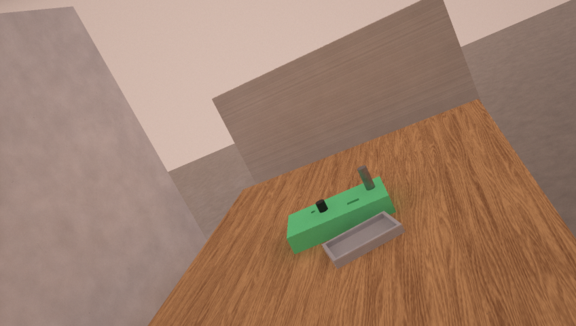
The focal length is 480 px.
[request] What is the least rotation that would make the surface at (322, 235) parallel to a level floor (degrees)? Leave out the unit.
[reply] 90
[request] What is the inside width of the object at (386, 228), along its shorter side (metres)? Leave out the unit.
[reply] 0.06
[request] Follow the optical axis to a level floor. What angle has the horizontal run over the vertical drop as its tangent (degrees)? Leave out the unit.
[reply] 76
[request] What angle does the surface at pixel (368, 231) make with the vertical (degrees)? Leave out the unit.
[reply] 90
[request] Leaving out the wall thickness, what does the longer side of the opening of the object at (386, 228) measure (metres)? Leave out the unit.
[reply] 0.10
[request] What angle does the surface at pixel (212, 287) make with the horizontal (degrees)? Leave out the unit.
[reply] 0
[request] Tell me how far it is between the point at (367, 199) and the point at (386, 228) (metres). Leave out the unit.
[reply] 0.07
